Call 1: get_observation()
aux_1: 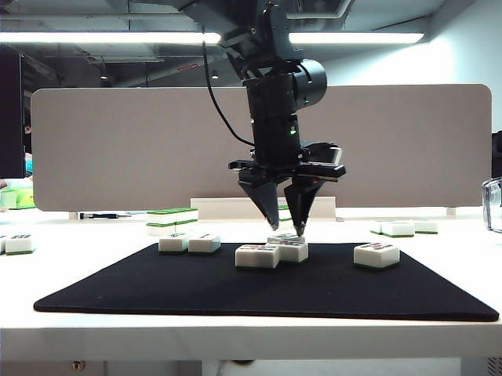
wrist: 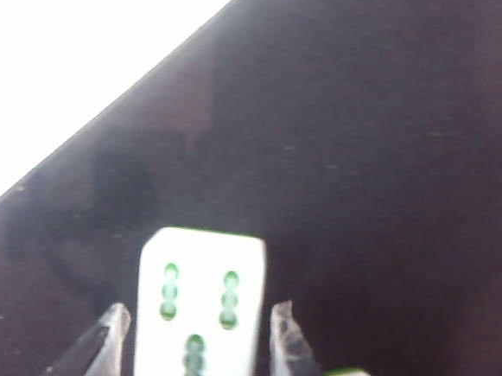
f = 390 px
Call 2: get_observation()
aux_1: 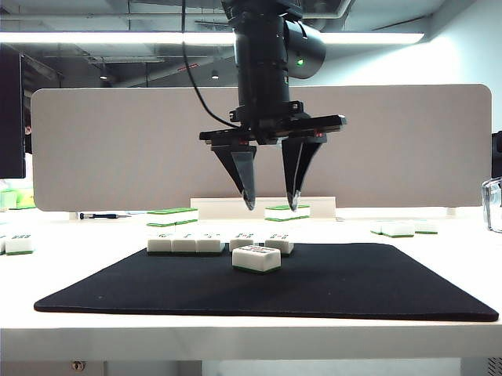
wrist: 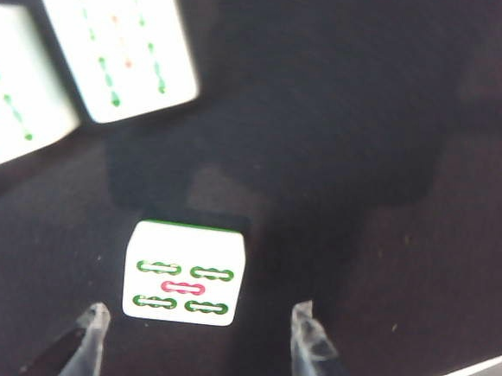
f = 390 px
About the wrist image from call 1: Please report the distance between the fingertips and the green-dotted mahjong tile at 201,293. about 0.5 inches
